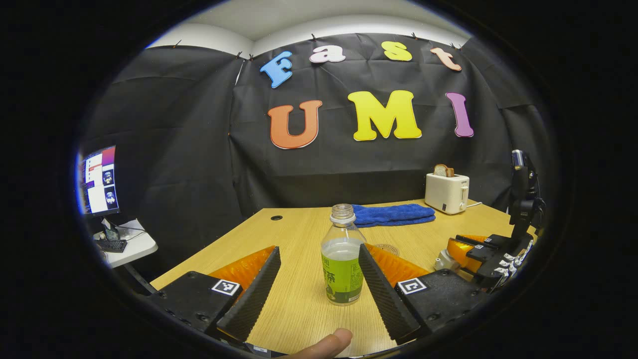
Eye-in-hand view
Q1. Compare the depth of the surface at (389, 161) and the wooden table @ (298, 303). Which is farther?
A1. the surface at (389, 161)

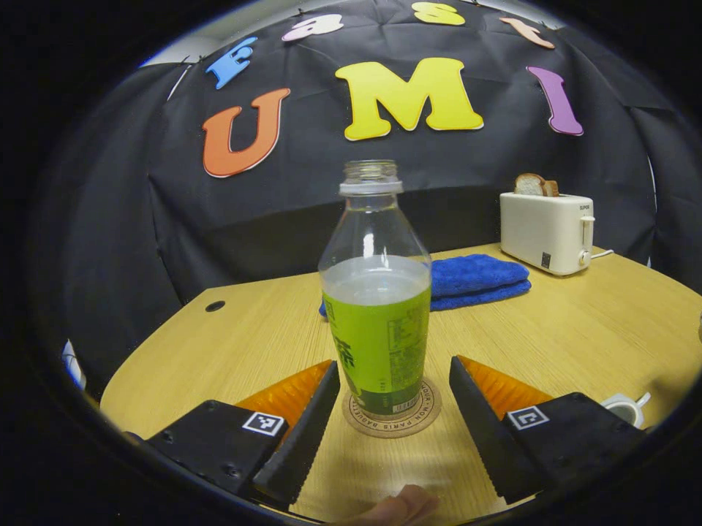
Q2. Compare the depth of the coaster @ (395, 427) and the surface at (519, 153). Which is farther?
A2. the surface at (519, 153)

